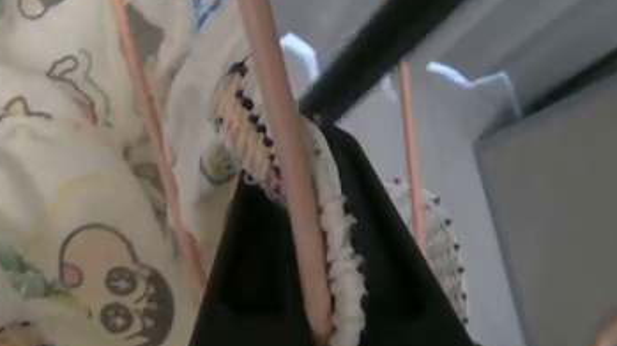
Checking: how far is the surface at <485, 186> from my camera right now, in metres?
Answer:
Approximately 1.46m.
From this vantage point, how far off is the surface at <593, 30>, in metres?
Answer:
Somewhere near 1.31m.
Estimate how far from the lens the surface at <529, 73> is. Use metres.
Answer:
It's 1.51m away.
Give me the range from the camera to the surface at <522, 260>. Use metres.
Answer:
1.36m from the camera.
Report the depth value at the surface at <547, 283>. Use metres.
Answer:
Looks like 1.31m.
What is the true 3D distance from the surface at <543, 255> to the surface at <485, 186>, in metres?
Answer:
It's about 0.22m.
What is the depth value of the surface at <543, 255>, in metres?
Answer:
About 1.32m from the camera.
